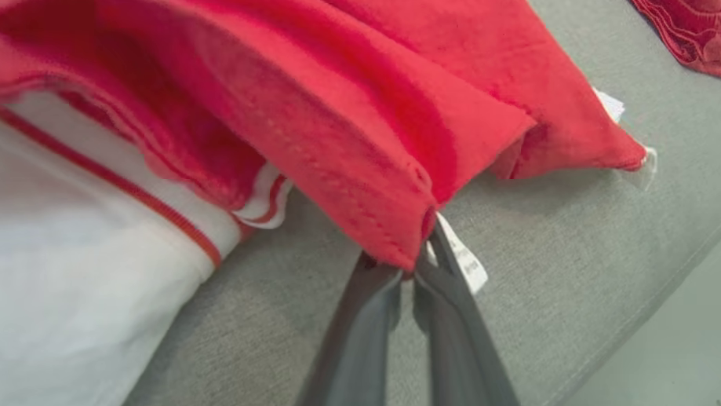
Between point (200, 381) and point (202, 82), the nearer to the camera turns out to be point (202, 82).
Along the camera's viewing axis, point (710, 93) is 34.8 cm out.
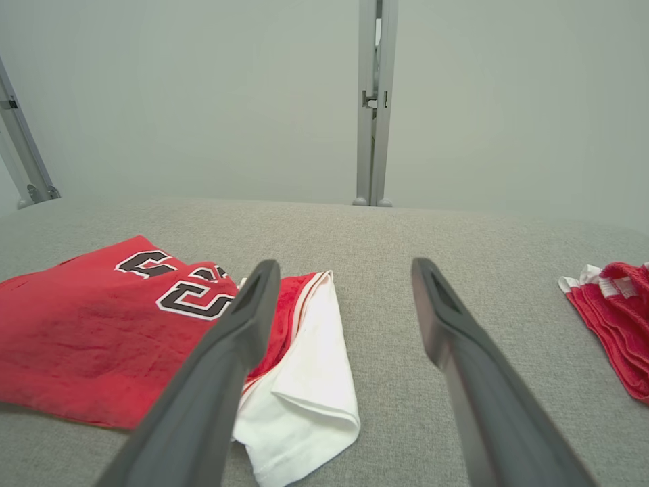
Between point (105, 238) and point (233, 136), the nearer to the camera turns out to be point (105, 238).
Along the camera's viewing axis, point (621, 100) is 66.0 cm out.
